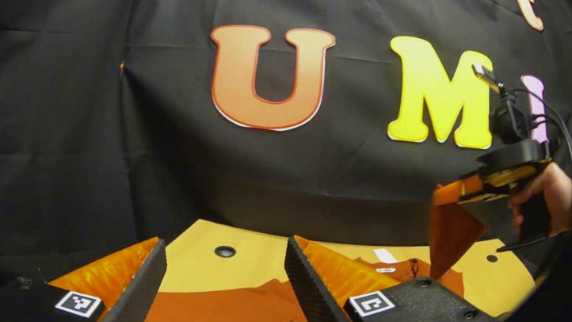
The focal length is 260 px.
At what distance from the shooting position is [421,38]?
1.793 ft

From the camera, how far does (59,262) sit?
45.9 cm

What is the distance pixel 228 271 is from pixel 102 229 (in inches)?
16.51

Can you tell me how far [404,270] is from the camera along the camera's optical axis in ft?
1.833

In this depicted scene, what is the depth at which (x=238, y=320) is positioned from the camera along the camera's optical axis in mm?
355

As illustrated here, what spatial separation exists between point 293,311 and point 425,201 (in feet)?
1.508

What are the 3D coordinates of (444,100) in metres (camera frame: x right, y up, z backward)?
(0.432, 0.162, -0.564)

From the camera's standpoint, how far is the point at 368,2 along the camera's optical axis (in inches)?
21.42

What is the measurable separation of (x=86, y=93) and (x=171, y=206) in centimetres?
46.3

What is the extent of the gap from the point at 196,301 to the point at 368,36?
2.534 ft

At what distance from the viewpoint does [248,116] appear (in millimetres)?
608

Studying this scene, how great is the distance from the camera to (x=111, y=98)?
1.868ft

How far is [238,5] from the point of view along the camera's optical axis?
571 millimetres

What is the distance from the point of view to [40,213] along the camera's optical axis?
1.396ft

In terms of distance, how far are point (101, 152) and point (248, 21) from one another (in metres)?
0.588

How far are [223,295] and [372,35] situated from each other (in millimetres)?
753

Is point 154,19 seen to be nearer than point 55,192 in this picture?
No

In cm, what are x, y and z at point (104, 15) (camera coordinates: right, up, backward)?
(-50.2, 47.8, -47.5)

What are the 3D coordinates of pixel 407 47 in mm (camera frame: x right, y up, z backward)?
(338, 315, -552)
